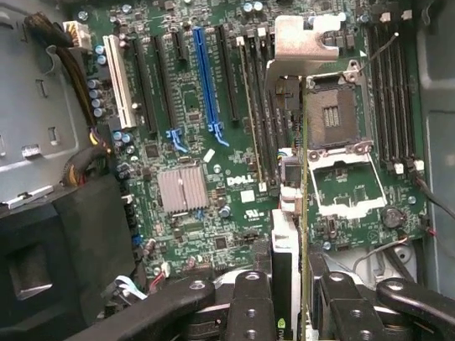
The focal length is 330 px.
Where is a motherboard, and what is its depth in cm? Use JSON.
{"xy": [207, 148], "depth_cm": 33.1}
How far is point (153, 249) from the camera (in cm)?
34.5
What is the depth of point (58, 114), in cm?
27.9
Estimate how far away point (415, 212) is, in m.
0.348
